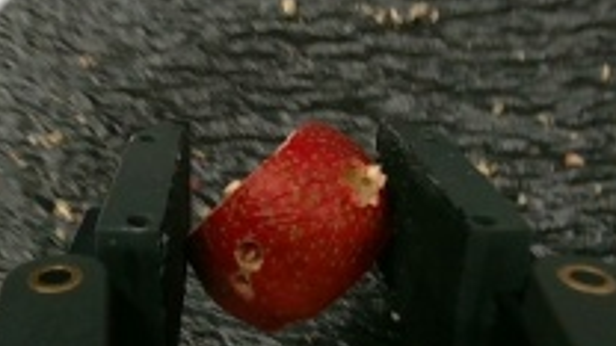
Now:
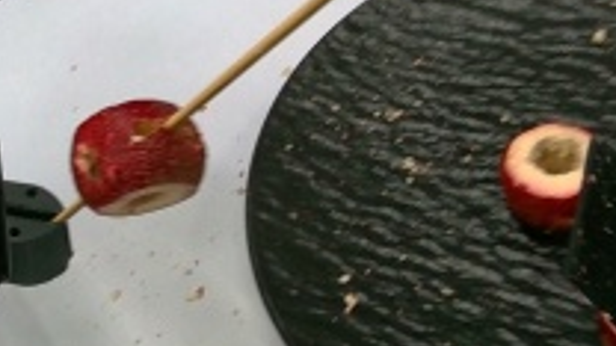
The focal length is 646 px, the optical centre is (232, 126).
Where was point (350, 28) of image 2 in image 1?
[12, 18]
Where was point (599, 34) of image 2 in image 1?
[287, 2]
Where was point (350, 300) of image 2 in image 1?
out of view
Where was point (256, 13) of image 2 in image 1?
out of view
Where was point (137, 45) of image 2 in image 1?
out of view
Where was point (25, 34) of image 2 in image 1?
out of view
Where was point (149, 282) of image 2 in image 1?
out of view
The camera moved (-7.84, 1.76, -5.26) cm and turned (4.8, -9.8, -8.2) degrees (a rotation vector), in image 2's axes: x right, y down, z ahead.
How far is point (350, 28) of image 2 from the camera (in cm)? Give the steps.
Match in image 1: (12, 18)
Lens distortion: small
With the camera's turn undone = (12, 18) rotated by (-4.8, 9.8, 8.2) degrees = (144, 55)
Parallax in x = 144 - 350 = -206 px
Pixels from centre = 144 - 232 = -88 px
Depth = (focal length * move right - pixels from centre * move ahead) / parallax = (646 * (-7.84) - (-88) * (-5.26)) / (-206) = (-5064.64 - 462.88) / (-206) = -5527.52 / (-206) = 26.8 cm
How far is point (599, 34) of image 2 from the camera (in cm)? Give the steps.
Match in image 1: (287, 2)
Lens distortion: small
With the camera's turn undone = (287, 2) rotated by (-4.8, 9.8, 8.2) degrees = (413, 72)
Parallax in x = 413 - 599 = -186 px
Pixels from centre = 413 - 232 = 181 px
Depth = (focal length * move right - pixels from centre * move ahead) / parallax = (646 * (-7.84) - 181 * (-5.26)) / (-186) = (-5064.64 - (-952.06)) / (-186) = -4112.58 / (-186) = 22.1 cm
